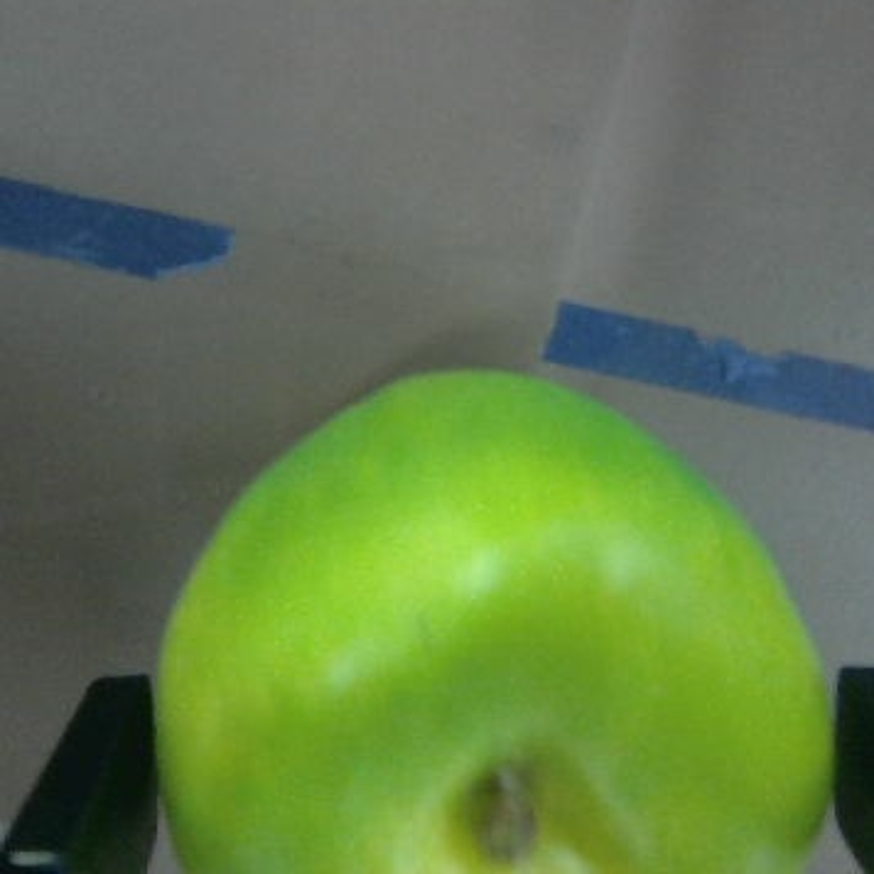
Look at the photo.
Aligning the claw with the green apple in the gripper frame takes 0.3 centimeters left and 2.1 centimeters up.
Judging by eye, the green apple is 13.1 centimeters from the camera.
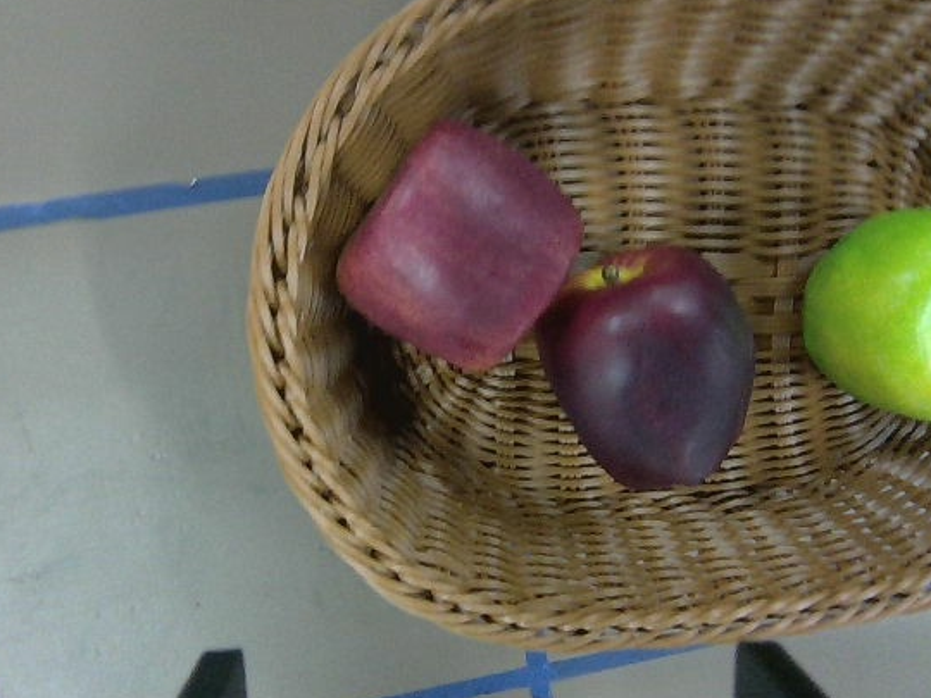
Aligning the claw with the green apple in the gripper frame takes 15.4 centimeters right and 6.5 centimeters up.
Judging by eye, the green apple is 28.7 centimeters from the camera.
